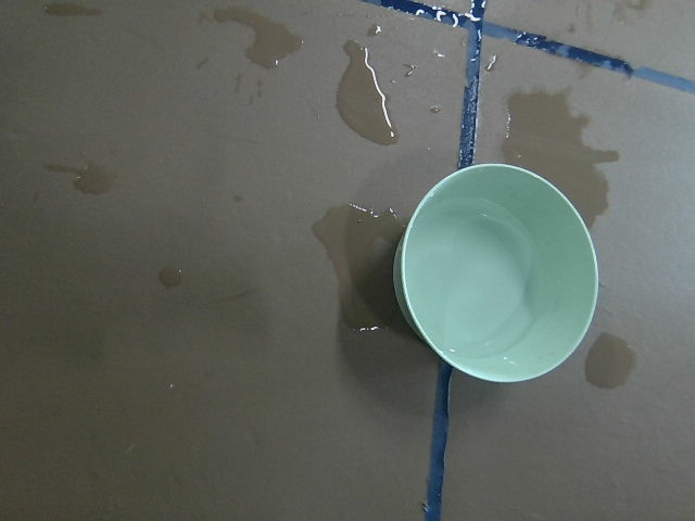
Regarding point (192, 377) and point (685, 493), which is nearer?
point (192, 377)

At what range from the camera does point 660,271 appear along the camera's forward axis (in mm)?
355

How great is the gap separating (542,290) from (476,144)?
10.3cm

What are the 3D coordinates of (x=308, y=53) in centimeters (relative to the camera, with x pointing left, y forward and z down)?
(2.4, 31.0, -12.9)

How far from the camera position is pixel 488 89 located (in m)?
0.339

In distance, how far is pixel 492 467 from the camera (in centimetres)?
30.7

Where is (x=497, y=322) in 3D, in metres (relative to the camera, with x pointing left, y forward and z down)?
(-0.094, 0.315, 0.037)

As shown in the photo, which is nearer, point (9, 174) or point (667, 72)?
point (9, 174)

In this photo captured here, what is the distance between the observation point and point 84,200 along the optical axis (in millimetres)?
269

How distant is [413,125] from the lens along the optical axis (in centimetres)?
32.2

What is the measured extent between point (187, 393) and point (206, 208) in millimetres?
101

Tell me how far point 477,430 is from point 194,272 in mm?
192

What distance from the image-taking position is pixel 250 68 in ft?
0.984

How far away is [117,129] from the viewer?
0.277 m

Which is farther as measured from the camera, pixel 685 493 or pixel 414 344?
pixel 685 493

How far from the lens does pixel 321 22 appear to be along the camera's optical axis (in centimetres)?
31.5

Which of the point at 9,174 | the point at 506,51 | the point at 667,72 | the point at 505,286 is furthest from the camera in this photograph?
the point at 667,72

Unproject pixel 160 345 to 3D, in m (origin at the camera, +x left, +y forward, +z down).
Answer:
(0.100, 0.270, 0.044)

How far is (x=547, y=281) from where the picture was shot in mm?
312

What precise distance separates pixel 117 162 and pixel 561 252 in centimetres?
26.0

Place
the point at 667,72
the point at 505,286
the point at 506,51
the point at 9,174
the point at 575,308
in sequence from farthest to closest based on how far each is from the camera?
1. the point at 667,72
2. the point at 506,51
3. the point at 505,286
4. the point at 575,308
5. the point at 9,174

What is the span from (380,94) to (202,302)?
0.168 metres

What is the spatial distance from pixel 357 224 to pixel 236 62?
0.119 m
